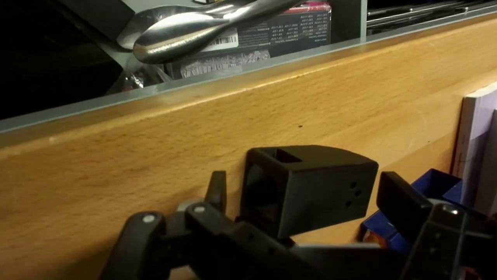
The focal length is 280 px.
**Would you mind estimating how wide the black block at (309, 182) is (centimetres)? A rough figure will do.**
It's about 6 cm across.

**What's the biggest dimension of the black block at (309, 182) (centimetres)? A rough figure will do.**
I'd say 9 cm.

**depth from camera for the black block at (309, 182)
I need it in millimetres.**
Close to 168 mm.

